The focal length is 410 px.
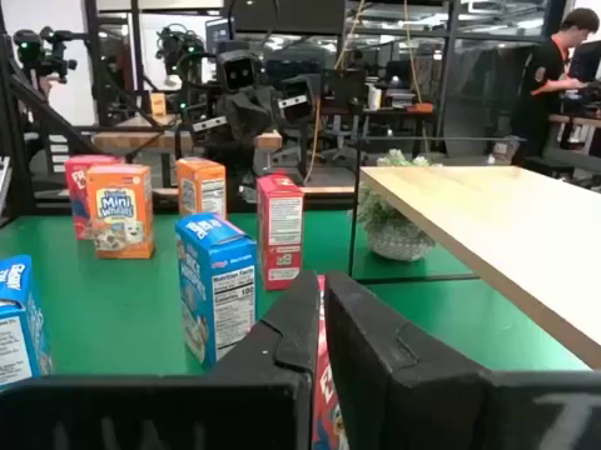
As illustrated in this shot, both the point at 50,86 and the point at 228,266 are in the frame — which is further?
the point at 50,86

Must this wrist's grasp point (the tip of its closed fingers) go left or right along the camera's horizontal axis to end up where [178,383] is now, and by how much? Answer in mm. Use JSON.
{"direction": "left", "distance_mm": 19}

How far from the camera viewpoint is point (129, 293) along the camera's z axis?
18.27 inches

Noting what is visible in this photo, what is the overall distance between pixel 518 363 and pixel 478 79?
2.707m

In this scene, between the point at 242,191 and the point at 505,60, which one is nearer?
the point at 242,191

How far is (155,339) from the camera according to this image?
385mm

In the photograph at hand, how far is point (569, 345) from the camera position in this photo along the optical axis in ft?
0.564

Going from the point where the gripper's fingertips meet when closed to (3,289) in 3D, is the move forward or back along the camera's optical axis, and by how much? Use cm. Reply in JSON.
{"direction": "forward", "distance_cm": 11.1}

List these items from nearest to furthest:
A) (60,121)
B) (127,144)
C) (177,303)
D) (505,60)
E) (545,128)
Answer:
(177,303) → (60,121) → (127,144) → (545,128) → (505,60)

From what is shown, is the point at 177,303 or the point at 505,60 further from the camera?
the point at 505,60

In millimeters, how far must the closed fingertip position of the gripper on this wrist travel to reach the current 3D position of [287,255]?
365

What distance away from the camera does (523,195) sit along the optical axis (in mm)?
347

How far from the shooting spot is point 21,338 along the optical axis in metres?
0.215

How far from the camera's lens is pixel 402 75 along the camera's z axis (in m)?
2.771

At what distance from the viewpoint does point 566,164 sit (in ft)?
5.877

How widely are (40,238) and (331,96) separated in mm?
1700

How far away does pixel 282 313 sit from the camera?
79mm

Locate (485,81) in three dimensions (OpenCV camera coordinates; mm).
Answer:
(1194, -928, 2651)

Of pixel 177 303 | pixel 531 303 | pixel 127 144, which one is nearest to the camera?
pixel 531 303

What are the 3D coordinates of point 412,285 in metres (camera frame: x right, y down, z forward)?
(0.137, 0.074, 0.503)

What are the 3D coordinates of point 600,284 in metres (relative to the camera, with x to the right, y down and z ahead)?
(0.145, 0.029, 0.199)

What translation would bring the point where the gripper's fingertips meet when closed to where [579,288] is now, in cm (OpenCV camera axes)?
(12.3, 1.1, 8.4)

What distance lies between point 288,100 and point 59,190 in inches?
19.29

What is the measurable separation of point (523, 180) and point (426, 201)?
0.463 ft

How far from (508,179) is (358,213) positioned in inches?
8.31

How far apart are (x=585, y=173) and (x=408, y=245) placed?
5.720ft

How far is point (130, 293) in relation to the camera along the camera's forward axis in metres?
0.464
